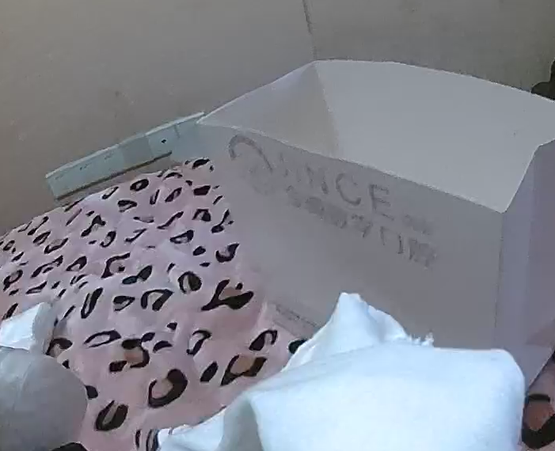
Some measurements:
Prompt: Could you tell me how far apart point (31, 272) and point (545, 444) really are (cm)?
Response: 61.3 centimetres

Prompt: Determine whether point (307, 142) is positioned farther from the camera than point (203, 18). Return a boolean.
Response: false

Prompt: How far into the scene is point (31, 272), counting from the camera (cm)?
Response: 59.5 centimetres

